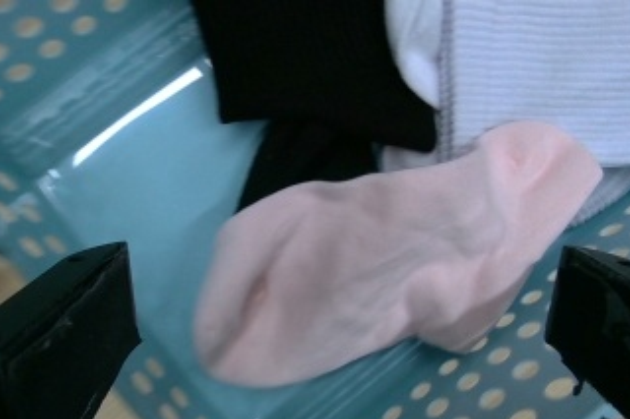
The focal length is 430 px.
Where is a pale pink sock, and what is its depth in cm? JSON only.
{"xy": [380, 258], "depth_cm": 15.7}
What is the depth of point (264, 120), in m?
0.19
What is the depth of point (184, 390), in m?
0.17
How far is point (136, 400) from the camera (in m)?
0.14
